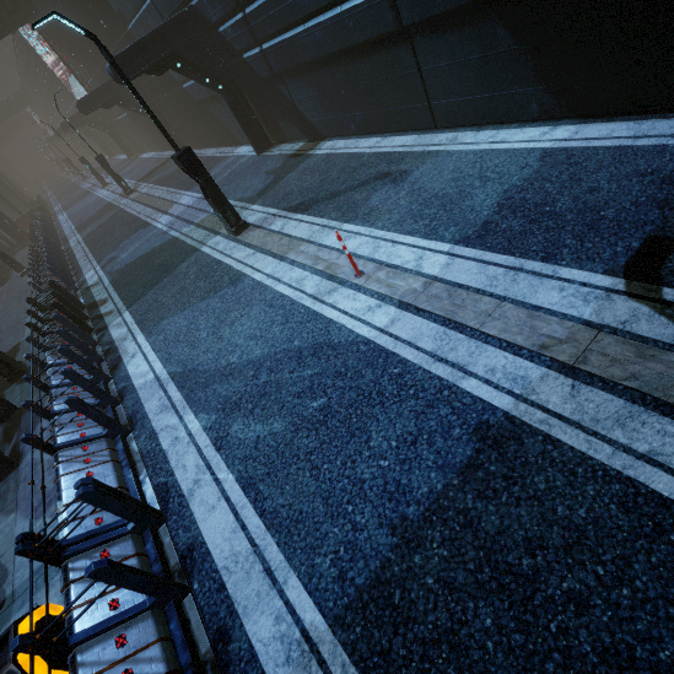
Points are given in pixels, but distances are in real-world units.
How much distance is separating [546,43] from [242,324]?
295 inches

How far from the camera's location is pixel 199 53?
1420 cm

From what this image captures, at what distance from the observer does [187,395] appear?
7.32 meters

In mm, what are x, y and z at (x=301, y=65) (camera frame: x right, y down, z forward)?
(-1053, -8018, 11953)

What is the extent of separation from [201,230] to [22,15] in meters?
27.6

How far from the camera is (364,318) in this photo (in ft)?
21.2

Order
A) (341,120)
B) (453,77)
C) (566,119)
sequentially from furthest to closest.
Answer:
(341,120), (453,77), (566,119)

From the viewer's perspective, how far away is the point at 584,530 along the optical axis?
3.23 meters

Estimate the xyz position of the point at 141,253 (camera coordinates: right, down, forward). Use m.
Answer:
(-7.35, -3.11, 15.03)

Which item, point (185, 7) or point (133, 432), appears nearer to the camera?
point (133, 432)

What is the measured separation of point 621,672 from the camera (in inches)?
103

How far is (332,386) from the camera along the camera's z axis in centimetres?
575

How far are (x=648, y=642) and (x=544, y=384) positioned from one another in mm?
2287

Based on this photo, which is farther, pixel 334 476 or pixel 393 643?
pixel 334 476

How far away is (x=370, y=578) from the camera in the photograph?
148 inches

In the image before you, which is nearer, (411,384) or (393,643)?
(393,643)

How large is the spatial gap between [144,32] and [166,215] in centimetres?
834

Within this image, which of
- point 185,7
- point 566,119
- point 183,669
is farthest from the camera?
point 185,7

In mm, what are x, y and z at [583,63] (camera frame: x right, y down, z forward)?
(4184, -4628, 6754)

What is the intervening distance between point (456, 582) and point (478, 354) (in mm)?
2598

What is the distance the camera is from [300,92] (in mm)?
13166

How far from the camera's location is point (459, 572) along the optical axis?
3.44m

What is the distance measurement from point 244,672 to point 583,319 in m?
5.22
